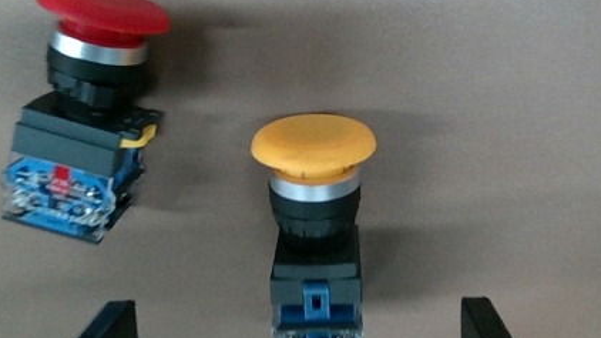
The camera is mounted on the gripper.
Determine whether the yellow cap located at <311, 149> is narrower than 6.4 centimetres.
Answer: yes
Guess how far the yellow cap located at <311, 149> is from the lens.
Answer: Around 16.8 centimetres.
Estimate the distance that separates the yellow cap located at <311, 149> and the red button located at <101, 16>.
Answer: Somewhere around 7.3 centimetres.
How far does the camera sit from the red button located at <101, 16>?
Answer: Close to 16.1 centimetres.
